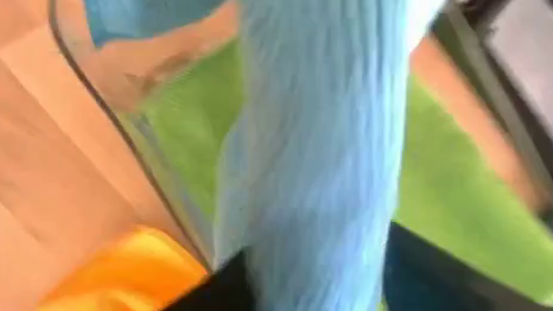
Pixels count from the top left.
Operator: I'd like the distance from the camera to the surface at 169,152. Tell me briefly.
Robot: It's roughly 226mm from the lens.
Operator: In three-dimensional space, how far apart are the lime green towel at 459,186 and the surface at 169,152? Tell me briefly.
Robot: I'd say 165mm.
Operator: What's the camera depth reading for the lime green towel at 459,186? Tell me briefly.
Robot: Depth: 206mm.
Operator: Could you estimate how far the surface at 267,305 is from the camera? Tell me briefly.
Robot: 60mm.
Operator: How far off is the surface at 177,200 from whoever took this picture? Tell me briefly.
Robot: Its depth is about 235mm.
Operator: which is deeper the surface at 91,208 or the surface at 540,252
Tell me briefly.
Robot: The surface at 91,208 sits farther back.
